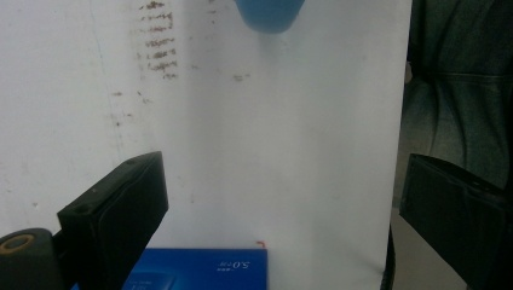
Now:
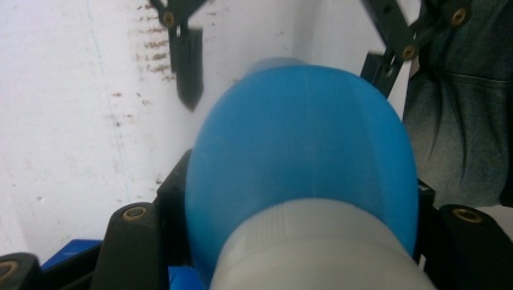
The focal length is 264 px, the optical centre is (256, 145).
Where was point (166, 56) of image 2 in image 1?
[167, 53]
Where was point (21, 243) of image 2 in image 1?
hidden
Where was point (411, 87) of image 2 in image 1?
[407, 89]
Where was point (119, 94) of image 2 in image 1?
[119, 94]
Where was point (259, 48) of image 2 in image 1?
[259, 44]
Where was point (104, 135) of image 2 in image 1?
[104, 136]
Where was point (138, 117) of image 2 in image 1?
[139, 116]
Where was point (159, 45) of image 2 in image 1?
[160, 43]
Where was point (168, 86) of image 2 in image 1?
[169, 84]
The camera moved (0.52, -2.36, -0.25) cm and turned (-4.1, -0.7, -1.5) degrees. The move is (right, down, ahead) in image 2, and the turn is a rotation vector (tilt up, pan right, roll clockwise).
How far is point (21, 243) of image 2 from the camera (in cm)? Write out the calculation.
Match in image 1: hidden, so can't triangulate
Estimated depth ≈ 33.9 cm
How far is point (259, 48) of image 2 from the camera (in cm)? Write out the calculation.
Match in image 1: (259, 44)
Lens distortion: small
Without the rotation = (259, 44) rotated by (4.1, 0.7, 1.5) degrees = (265, 22)
Shift in y = 22 - 48 = -26 px
Pixels from centre = 22 - 145 = -123 px
Depth = (focal length * move down - pixels from centre * move ahead) / shift = (264 * (-2.36) - (-123) * (-0.25)) / (-26) = (-623.04 - 30.75) / (-26) = -653.79 / (-26) = 25.1 cm
